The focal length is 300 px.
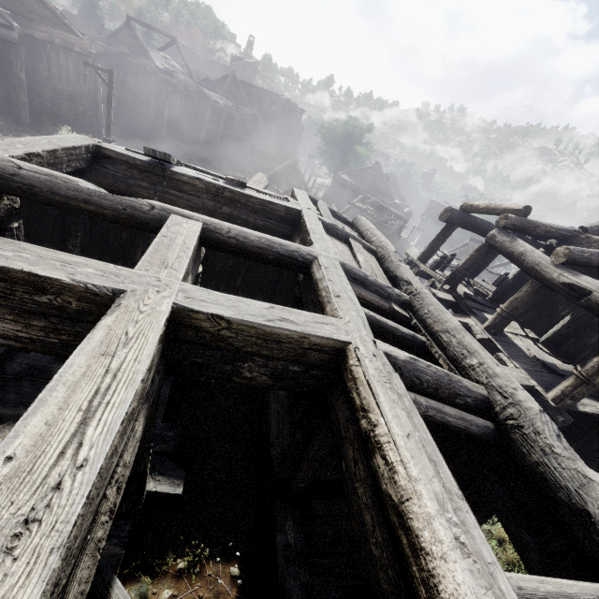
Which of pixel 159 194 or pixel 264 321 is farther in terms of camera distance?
pixel 159 194

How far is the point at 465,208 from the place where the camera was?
10.5 m

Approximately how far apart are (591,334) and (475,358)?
6.17m

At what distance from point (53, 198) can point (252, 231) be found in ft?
8.21

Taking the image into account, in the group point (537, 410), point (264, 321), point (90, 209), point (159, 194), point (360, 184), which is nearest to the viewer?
point (264, 321)

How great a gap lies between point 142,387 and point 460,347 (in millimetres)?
4131

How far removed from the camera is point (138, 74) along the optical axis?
98.2 ft

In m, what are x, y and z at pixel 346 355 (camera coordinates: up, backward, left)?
(-0.55, -2.98, -0.47)

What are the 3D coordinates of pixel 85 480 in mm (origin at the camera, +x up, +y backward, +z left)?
(-785, -1298, 927)

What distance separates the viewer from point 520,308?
741cm

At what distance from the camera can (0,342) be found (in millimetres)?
2418

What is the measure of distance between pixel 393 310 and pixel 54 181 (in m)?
5.18

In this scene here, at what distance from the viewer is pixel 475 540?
173 cm

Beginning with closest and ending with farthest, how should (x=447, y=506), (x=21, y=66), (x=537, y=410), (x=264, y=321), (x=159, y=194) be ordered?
(x=447, y=506), (x=264, y=321), (x=537, y=410), (x=159, y=194), (x=21, y=66)

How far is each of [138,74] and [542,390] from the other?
40.1 m

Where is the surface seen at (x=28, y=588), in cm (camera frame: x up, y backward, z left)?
(-96, -99, 90)

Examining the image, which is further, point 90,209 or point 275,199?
point 275,199

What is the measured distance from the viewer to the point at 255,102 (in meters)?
44.8

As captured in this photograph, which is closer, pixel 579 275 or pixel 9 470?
pixel 9 470

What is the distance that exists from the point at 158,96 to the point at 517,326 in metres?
36.5

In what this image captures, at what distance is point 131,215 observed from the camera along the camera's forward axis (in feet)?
13.0

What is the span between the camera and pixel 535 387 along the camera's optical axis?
6.36 meters

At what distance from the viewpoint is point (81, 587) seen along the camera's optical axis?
1.39m
